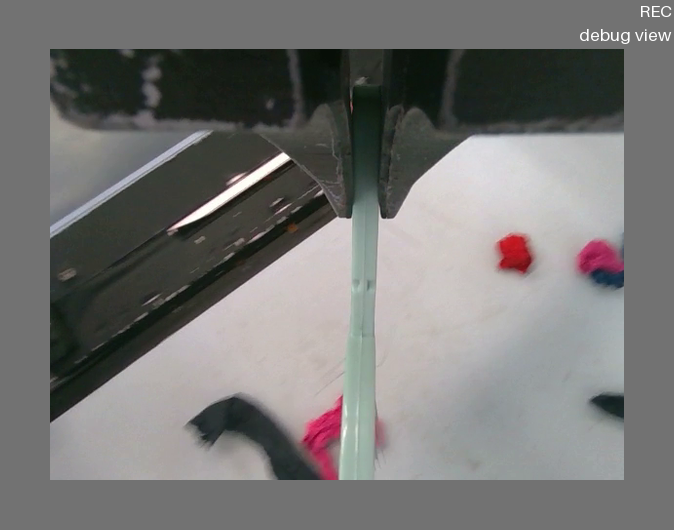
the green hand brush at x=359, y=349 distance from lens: 143 millimeters
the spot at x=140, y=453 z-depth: 393 millimeters
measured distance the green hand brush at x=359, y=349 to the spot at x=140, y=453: 345 millimeters
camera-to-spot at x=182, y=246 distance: 416 millimeters
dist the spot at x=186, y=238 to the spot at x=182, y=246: 9 millimeters
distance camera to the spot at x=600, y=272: 391 millimeters
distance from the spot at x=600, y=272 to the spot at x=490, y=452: 201 millimeters
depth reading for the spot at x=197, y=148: 426 millimeters
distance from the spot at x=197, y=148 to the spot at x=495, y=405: 385 millimeters
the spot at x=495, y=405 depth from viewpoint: 391 millimeters
